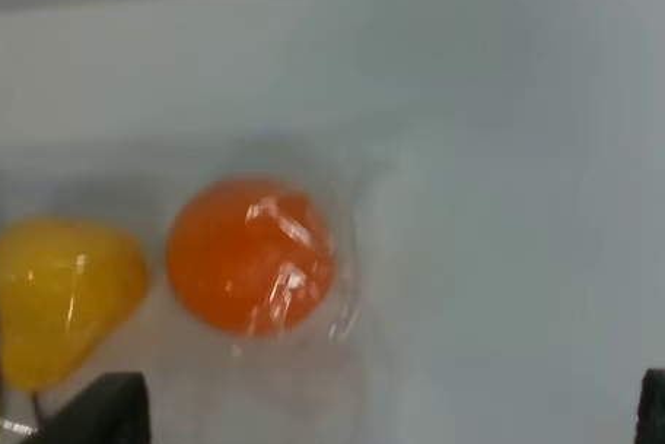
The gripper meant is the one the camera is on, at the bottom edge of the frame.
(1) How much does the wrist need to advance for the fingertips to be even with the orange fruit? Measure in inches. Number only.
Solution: 10.0
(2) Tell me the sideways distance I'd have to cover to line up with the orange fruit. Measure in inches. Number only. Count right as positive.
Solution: -2.1
